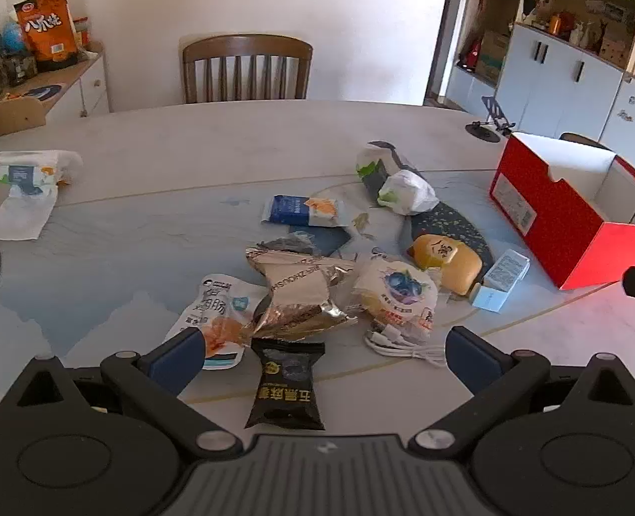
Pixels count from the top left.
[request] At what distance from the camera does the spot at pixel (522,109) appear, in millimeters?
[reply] 2163 mm
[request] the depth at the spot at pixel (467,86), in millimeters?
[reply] 2618 mm
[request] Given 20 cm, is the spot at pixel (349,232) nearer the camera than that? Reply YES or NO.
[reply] NO
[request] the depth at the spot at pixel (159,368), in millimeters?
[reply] 99 mm
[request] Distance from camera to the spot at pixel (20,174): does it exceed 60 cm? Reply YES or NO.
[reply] NO
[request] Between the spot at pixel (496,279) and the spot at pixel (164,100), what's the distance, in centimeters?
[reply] 127.1 cm
